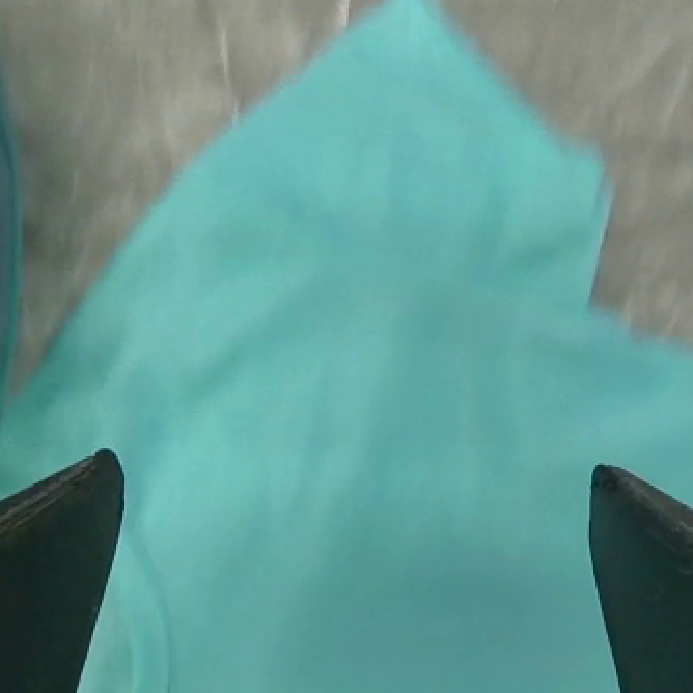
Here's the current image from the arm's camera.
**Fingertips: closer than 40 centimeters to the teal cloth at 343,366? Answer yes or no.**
yes

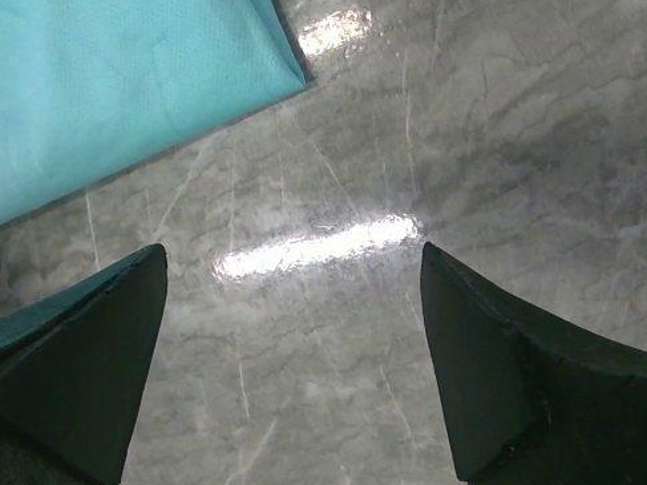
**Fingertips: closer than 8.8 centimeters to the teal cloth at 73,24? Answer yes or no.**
no

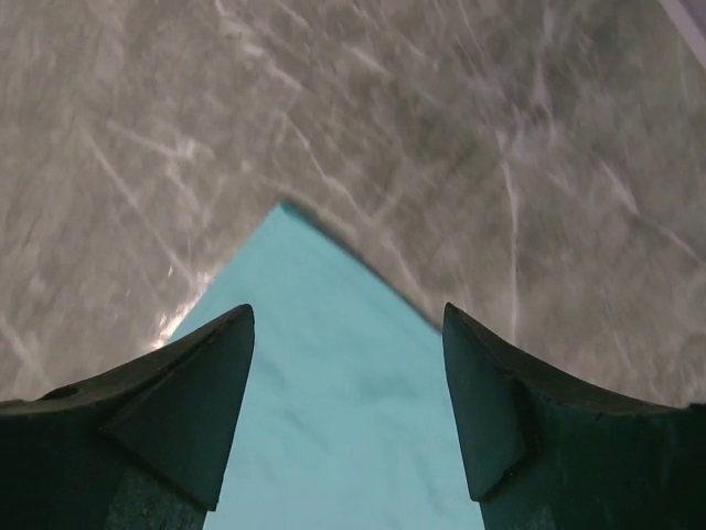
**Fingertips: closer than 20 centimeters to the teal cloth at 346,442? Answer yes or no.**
yes

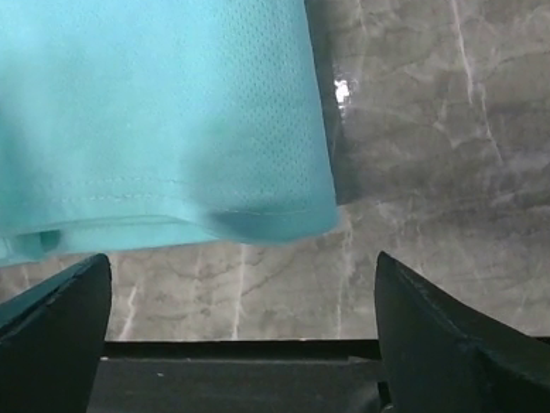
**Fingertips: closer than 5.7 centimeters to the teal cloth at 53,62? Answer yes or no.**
no

